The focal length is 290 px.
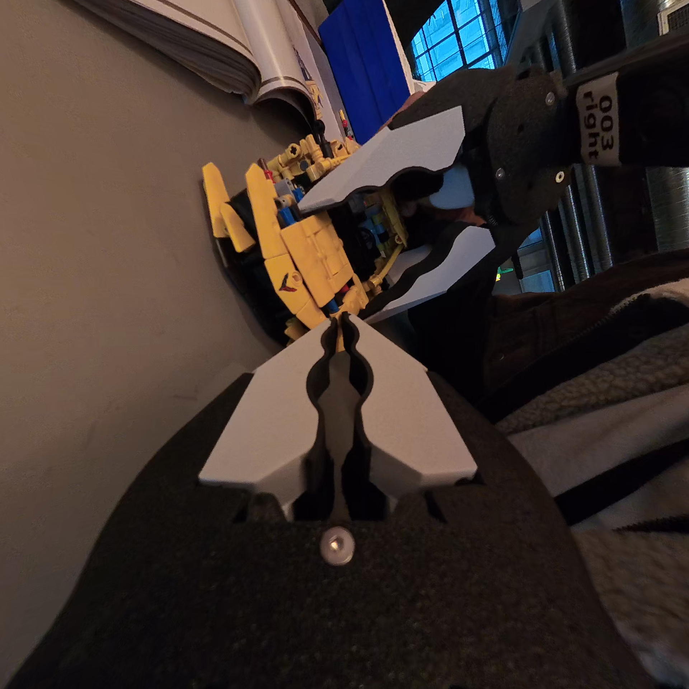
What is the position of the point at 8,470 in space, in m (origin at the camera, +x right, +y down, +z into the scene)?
(-0.076, 0.028, 0.065)

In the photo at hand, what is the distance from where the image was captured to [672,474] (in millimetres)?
164

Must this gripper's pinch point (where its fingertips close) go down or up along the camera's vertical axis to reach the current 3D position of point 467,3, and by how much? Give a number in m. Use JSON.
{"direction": "up", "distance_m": 5.479}

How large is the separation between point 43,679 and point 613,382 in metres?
0.281

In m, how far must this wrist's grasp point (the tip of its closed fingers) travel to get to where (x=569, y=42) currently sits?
6.242

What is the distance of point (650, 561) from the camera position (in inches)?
6.76

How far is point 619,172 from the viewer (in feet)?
12.857

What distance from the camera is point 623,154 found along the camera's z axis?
0.135 m

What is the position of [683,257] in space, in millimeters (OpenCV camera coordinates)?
(297, -76, 254)

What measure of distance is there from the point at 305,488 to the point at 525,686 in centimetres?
5.1

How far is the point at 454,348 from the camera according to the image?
36.5 cm

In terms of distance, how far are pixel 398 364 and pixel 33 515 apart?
0.101 meters

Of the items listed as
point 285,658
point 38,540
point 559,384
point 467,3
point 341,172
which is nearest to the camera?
point 285,658

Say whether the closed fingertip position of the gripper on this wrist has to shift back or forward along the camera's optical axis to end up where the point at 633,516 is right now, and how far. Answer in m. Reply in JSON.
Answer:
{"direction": "forward", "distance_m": 0.019}

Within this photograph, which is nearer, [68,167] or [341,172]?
[68,167]

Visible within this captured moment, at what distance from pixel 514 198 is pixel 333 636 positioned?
0.205 metres

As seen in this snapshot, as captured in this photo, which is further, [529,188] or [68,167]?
[529,188]

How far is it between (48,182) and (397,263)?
0.186 meters

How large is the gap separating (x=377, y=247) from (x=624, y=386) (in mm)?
199

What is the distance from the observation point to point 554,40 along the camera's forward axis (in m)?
4.195

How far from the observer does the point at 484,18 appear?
4668mm

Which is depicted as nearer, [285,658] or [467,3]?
[285,658]

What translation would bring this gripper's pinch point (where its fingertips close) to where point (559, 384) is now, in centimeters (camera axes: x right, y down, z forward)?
(17.1, 4.6, 7.8)

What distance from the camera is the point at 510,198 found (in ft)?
0.548

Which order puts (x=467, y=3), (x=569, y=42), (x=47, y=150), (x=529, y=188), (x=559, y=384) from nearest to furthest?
(x=47, y=150) < (x=529, y=188) < (x=559, y=384) < (x=569, y=42) < (x=467, y=3)

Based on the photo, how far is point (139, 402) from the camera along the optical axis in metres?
0.093

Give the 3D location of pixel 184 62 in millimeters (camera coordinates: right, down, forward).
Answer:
(-84, -148, 152)
